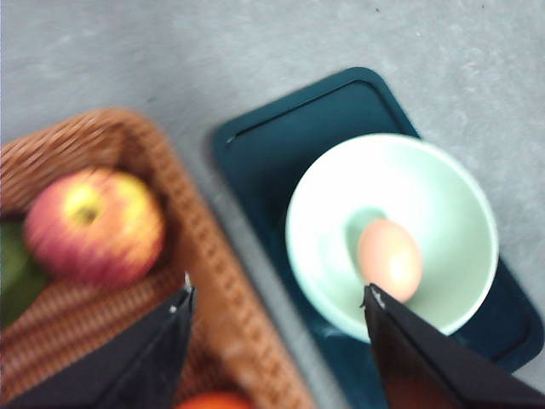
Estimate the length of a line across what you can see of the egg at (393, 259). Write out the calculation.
Physical size ≈ 5.2 cm
Endpoints: (359, 239), (421, 275)
Apparent size = √((421 - 359)² + (275 - 239)²) = 72 px
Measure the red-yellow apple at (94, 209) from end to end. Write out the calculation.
Physical size ≈ 6.7 cm
Endpoints: (94, 168), (94, 284)
Apparent size = 284 - 168 = 116 px
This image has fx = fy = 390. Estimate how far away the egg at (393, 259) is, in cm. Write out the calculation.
Depth = focal length · physical size / apparent size = 390 · 5.2 / 72 = 28.2 cm
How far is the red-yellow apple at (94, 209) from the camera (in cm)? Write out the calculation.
Depth = focal length · physical size / apparent size = 390 · 6.7 / 116 = 22.5 cm
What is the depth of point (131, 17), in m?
0.344
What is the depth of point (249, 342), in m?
0.219
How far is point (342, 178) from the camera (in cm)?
29.5
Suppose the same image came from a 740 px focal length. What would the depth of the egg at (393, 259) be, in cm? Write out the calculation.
Depth = focal length · physical size / apparent size = 740 · 5.2 / 72 = 53.4 cm
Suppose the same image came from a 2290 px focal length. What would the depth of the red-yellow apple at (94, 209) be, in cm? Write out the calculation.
Depth = focal length · physical size / apparent size = 2290 · 6.7 / 116 = 132.3 cm
